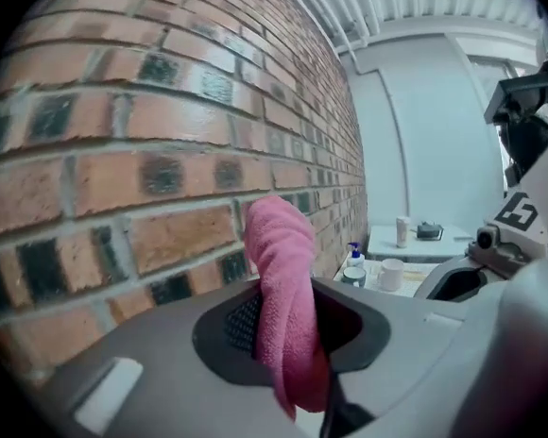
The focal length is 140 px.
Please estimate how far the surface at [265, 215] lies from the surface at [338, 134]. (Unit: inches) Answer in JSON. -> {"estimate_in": 24.4}
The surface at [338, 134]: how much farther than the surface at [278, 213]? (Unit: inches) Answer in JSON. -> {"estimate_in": 16.2}
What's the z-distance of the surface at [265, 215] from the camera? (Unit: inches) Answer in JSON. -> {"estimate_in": 4.5}
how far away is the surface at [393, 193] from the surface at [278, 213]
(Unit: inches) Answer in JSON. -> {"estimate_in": 55.2}
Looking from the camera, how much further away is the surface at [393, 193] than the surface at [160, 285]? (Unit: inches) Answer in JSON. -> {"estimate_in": 35.4}
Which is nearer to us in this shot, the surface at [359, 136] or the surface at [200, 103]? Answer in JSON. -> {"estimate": "surface at [200, 103]"}
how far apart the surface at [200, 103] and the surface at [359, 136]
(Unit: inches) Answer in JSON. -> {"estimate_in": 54.4}
